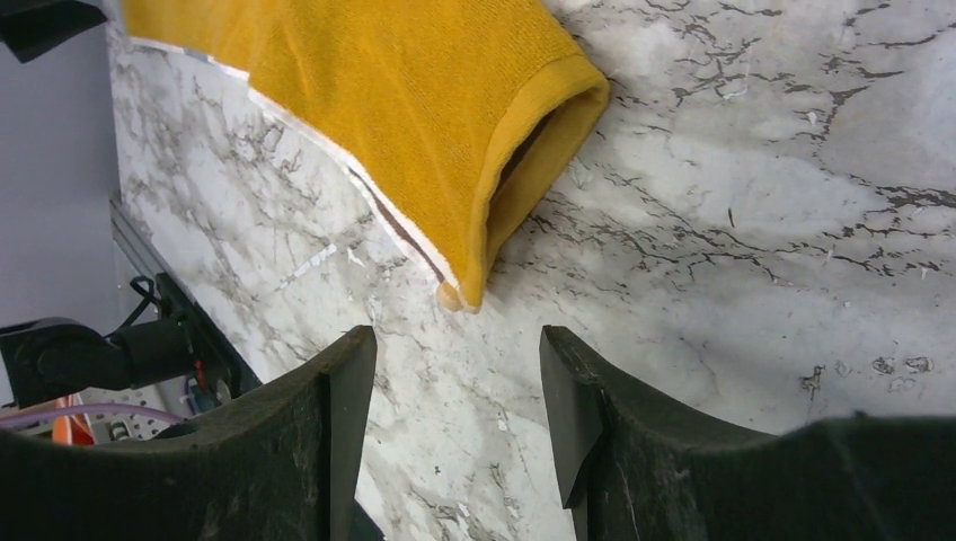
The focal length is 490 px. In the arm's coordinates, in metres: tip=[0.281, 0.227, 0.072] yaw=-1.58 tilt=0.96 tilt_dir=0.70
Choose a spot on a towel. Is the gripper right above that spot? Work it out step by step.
Towel: at (446, 90)
Going straight down, the gripper lands at: (567, 297)
Error right in the image ≈ -0.052 m
Error up in the image ≈ 0.082 m
Image right, in the arm's axes = (cos(yaw), sin(yaw)) = (cos(-1.58), sin(-1.58)) = (-0.009, -1.000)
Image up, in the arm's axes = (-sin(yaw), cos(yaw)) = (1.000, -0.009)
Move = error right × image right + error up × image up = -0.052 × (-0.009, -1.000) + 0.082 × (1.000, -0.009) = (0.082, 0.051) m
New position = tip + move = (0.281, 0.227) + (0.082, 0.051) = (0.363, 0.278) m
Length of the move = √(0.082² + 0.051²) = 0.097 m
Lined up (within 0.02 m)? 0.097 ≥ 0.02, so no
